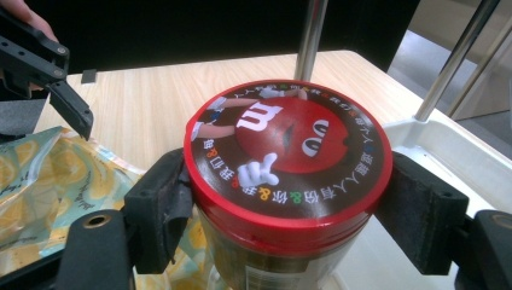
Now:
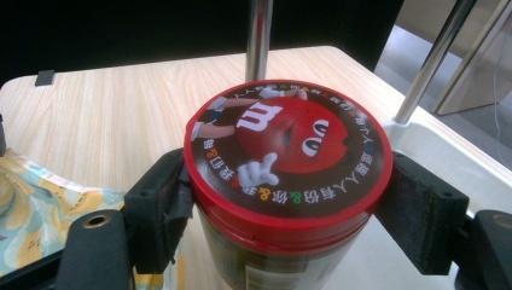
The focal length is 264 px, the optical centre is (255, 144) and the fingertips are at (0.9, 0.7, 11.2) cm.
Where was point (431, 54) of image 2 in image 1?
[451, 58]
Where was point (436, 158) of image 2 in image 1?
[454, 155]
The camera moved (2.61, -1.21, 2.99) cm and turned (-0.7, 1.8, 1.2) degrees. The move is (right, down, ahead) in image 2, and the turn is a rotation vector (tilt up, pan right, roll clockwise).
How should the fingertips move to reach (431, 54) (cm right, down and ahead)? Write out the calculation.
In image 1: (451, 58)
Lens distortion: small
Corrected for the turn = (451, 58) rotated by (0.7, -1.8, -1.2) degrees = (437, 52)
Shift in x = 437 - 431 = 6 px, too small to triangulate
Depth by eye ≈ 20.8 cm
Right of the camera ≈ 14.1 cm
Down from the camera ≈ -7.2 cm
Offset = (right, down, depth) - fingertips = (14.1, -7.2, 20.8) - (0.9, 0.7, 11.2) = (13.2, -7.9, 9.6) cm
Between the fingers? no
